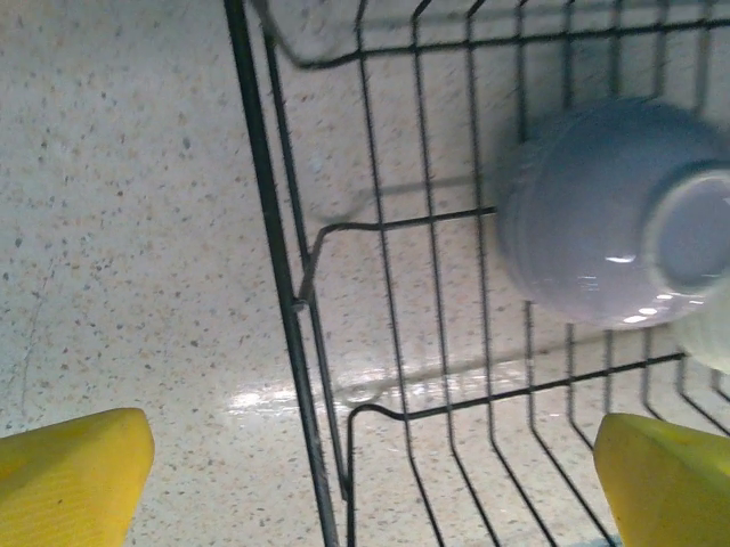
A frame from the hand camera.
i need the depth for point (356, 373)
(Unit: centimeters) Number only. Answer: 26
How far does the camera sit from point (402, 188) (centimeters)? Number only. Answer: 24
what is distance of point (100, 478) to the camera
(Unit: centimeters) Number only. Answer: 8
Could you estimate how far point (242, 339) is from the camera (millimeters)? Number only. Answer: 245
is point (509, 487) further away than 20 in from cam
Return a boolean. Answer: False
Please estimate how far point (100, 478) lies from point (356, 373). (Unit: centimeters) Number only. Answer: 19
